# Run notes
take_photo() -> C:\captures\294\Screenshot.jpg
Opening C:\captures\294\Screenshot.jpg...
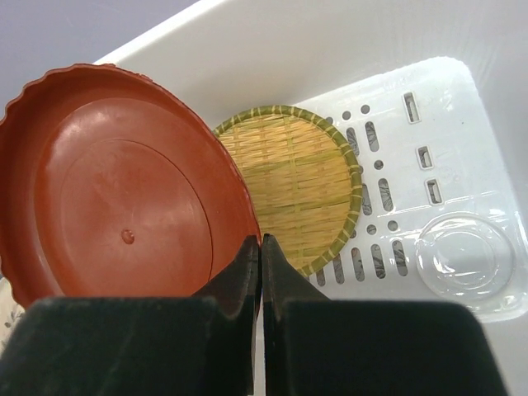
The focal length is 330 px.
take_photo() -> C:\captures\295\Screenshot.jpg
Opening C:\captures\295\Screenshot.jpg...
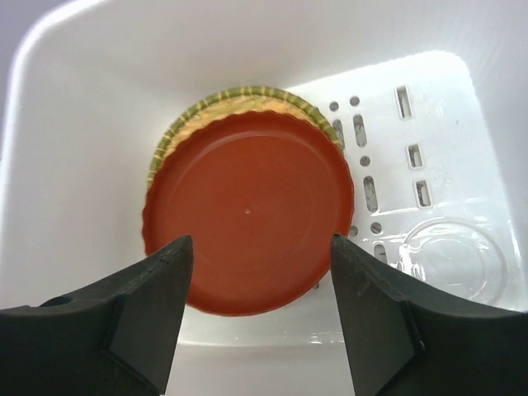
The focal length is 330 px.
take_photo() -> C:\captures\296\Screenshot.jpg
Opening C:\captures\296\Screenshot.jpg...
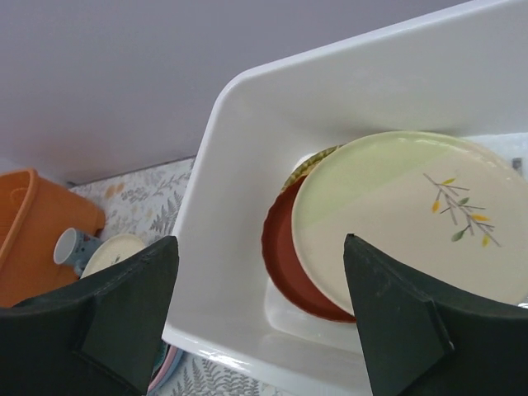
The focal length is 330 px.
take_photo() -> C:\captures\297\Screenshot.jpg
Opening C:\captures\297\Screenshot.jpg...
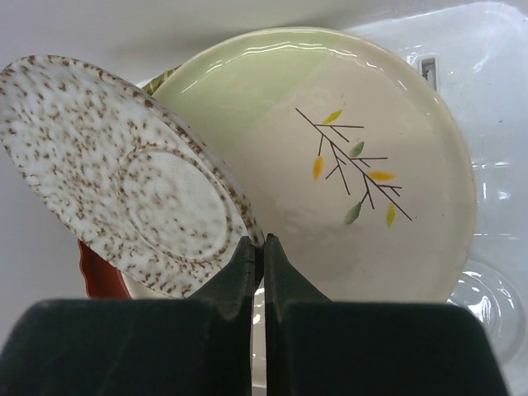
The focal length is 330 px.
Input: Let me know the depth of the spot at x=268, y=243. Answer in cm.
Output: ~12.8 cm
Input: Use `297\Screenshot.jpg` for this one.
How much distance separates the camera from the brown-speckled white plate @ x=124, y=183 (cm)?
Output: ~17.1 cm
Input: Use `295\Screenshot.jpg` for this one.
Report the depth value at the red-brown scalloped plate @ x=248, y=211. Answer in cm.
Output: ~28.3 cm
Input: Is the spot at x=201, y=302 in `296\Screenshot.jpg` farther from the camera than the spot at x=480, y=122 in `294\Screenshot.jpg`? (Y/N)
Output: Y
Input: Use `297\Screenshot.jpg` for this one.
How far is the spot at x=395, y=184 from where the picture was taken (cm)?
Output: ~17.8 cm
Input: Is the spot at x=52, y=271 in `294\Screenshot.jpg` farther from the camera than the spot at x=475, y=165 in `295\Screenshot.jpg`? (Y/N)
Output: N
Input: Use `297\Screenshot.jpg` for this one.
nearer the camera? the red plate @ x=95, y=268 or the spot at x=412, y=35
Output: The spot at x=412, y=35
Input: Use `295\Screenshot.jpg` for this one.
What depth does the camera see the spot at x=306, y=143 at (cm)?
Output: ~27.7 cm
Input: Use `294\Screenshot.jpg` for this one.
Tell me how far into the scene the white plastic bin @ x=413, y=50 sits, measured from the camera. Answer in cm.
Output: ~27.6 cm
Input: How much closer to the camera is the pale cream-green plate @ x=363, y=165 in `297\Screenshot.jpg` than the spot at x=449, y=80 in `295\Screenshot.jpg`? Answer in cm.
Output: 8.6 cm
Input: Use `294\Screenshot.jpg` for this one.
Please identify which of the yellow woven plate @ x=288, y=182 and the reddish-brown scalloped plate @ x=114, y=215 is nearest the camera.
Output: The reddish-brown scalloped plate
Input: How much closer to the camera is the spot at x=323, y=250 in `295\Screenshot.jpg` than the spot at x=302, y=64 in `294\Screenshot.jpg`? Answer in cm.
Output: 3.8 cm
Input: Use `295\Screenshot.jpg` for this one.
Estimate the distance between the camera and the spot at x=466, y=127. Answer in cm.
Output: ~25.7 cm
